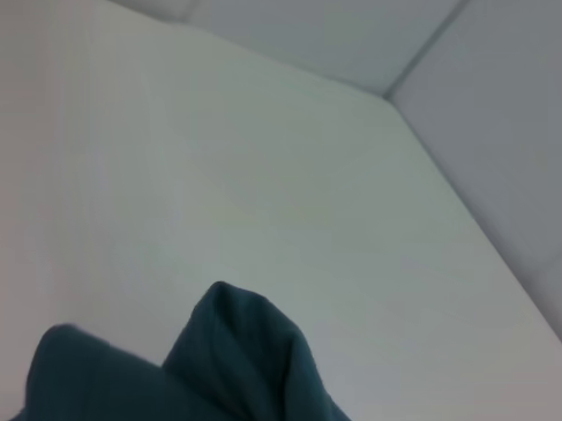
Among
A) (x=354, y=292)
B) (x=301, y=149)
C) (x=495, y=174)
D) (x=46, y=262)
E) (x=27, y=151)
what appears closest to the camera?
(x=46, y=262)

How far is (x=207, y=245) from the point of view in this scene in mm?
585

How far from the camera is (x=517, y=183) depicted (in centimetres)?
91.7

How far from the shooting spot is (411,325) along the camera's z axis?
26.51 inches

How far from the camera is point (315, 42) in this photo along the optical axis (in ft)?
3.221

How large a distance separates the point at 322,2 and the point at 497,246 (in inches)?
15.49

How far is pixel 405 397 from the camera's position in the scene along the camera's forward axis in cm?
58.9

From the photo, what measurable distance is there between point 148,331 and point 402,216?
433mm

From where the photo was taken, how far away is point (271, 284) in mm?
597

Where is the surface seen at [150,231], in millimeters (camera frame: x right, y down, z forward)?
(-104, 17, 558)

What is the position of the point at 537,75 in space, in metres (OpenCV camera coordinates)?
(0.321, -0.170, 0.909)

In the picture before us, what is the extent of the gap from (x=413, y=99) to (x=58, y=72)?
584mm

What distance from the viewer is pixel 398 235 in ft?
2.600

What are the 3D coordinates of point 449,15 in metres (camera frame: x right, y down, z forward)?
(0.241, -0.281, 1.030)

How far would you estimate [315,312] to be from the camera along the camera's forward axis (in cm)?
60.3

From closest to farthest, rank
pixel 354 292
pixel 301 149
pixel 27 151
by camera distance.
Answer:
pixel 27 151 → pixel 354 292 → pixel 301 149

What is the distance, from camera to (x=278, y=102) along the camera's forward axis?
2.866ft

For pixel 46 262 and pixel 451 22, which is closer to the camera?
pixel 46 262

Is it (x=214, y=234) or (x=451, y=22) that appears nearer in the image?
(x=214, y=234)

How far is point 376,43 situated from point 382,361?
1.839ft

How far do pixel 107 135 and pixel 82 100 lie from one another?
0.047 meters

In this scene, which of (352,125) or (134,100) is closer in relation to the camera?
(134,100)

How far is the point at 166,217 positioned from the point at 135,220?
0.106 feet
